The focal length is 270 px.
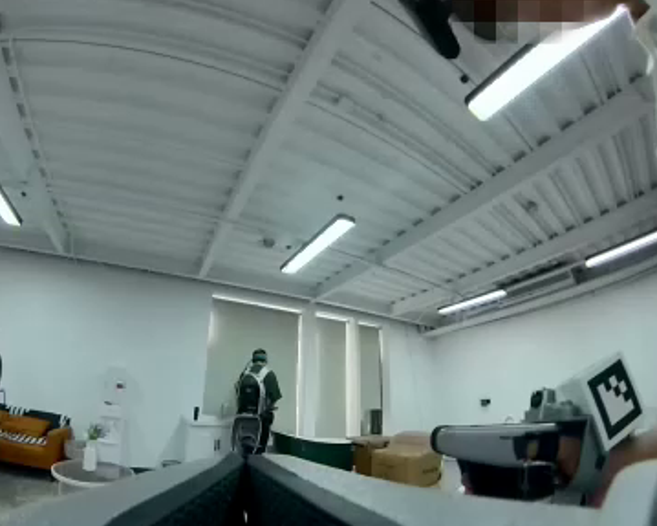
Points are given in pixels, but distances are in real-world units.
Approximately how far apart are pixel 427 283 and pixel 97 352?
16.342 feet

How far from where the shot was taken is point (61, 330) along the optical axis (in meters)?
2.322

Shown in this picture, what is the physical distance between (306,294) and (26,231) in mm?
4368

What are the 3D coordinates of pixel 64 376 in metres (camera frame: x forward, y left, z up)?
(2.130, 3.139, -1.288)

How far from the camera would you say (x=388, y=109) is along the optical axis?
195.5 centimetres

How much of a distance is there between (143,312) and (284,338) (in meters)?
2.254

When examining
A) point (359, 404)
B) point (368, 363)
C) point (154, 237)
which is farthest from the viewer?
point (368, 363)

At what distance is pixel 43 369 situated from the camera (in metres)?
1.987

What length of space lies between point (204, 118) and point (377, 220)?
6.698ft

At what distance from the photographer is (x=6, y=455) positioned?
102.3cm

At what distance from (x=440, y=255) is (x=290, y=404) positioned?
122.39 inches

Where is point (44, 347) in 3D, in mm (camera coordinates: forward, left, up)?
(2110, 3441, -911)

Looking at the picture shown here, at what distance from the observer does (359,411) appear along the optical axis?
460.1 centimetres

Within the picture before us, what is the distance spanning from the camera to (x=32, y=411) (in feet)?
5.433

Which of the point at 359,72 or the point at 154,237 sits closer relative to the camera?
the point at 359,72

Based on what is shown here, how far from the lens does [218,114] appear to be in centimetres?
180.4

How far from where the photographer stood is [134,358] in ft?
9.060

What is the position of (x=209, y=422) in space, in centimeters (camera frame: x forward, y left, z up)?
(259.6, 129.9, -183.0)

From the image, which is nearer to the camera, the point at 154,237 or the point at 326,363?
the point at 154,237

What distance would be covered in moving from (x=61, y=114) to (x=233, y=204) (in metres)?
1.604

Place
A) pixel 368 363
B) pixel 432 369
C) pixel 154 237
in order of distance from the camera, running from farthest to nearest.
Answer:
pixel 432 369 > pixel 368 363 > pixel 154 237

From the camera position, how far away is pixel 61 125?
1447 mm

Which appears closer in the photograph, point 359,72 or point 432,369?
point 359,72
